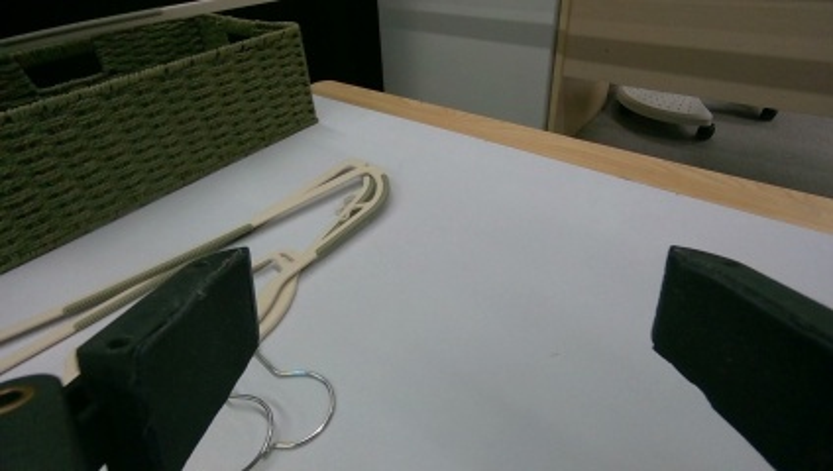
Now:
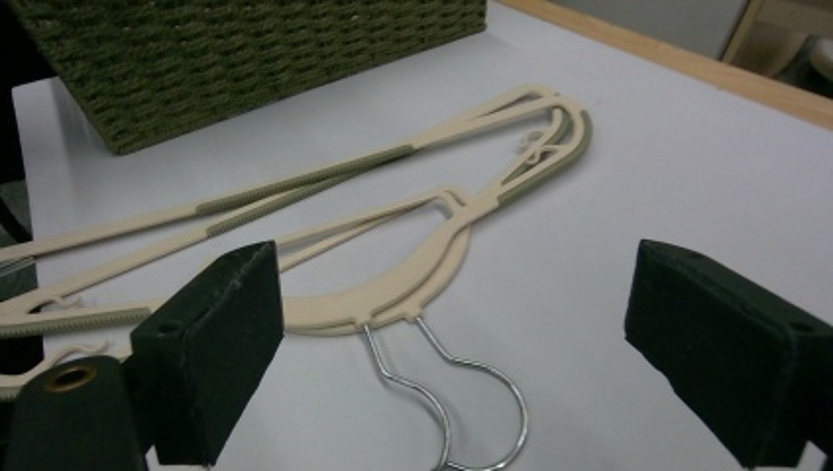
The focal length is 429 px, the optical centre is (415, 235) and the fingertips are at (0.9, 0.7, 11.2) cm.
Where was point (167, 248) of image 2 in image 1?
[37, 348]
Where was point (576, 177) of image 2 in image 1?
[379, 226]
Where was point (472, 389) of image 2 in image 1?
[295, 392]
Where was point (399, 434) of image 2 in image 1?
[238, 435]
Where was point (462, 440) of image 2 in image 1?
[286, 426]
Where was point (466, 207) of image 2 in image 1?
[294, 261]
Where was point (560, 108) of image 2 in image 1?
[368, 175]
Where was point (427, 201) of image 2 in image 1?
[264, 264]
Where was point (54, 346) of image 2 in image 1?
out of view
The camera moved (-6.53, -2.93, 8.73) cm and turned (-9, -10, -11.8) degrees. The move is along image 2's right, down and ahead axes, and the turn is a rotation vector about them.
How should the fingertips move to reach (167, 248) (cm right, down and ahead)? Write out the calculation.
Same point in image 1: (37, 348)
Lens distortion: small
Without the rotation = (37, 348) rotated by (9, 10, 11.8) degrees = (151, 208)
Shift in y = 208 - 248 = -40 px
Pixels from centre = 208 - 235 = -27 px
Depth = (focal length * move down - pixels from centre * move ahead) / shift = (429 * (-2.93) - (-27) * 8.73) / (-40) = (-1256.97 - (-235.71)) / (-40) = -1021.26 / (-40) = 25.5 cm
Right of the camera ≈ -14.9 cm
Down from the camera ≈ 0.8 cm
From the fingertips = (right, down, depth) - fingertips = (-14.9, 0.8, 25.5) - (0.9, 0.7, 11.2) = (-15.8, 0.1, 14.3) cm
Would closing now pinch that exact spot? no
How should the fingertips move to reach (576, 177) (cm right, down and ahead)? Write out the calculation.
Same point in image 1: (379, 226)
Lens distortion: small
Without the rotation = (379, 226) rotated by (9, 10, 11.8) degrees = (463, 158)
Shift in x = 463 - 576 = -113 px
Pixels from centre = 463 - 415 = 48 px
Depth = (focal length * move right - pixels from centre * move ahead) / shift = (429 * (-6.53) - 48 * 8.73) / (-113) = (-2801.37 - 419.04) / (-113) = -3220.41 / (-113) = 28.5 cm
Right of the camera = (x - centre x) * depth / focal length = (576 - 415) * 28.5 / 429 = 10.7 cm
Down from the camera = (y - centre y) * depth / focal length = (177 - 235) * 28.5 / 429 = -3.9 cm
From the fingertips = (right, down, depth) - fingertips = (10.7, -3.9, 28.5) - (0.9, 0.7, 11.2) = (9.8, -4.6, 17.3) cm
Would closing now pinch that exact spot? no
